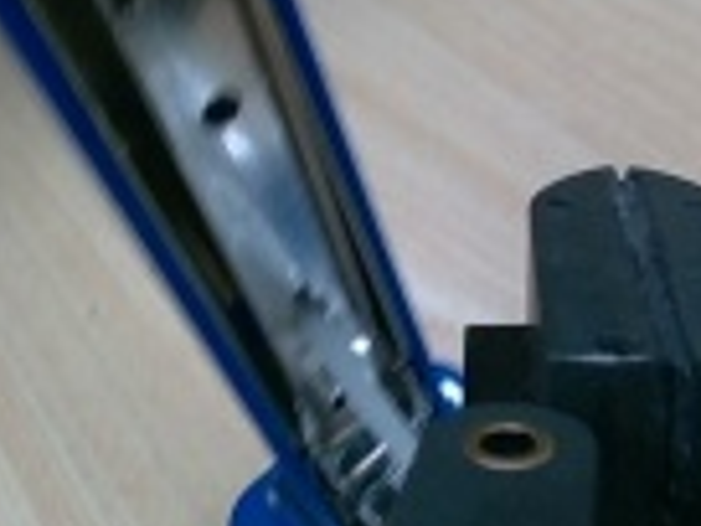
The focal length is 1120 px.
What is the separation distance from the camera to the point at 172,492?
210mm

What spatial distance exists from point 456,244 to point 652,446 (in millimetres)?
156

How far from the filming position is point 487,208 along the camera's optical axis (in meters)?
0.234

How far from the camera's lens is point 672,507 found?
76 millimetres

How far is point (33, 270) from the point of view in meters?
0.259

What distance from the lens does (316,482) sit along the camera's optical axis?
0.169 meters

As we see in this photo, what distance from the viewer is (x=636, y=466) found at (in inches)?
2.99

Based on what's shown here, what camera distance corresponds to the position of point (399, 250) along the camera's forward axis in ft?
0.764

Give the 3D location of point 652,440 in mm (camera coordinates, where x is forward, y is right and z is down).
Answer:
(75, 21, 12)

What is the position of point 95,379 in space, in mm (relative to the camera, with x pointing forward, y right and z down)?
(233, -49, 23)

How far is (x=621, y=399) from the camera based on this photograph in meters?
0.075

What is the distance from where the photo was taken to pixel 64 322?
0.246 meters

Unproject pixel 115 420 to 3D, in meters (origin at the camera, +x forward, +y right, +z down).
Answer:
(0.225, -0.043, 0.030)
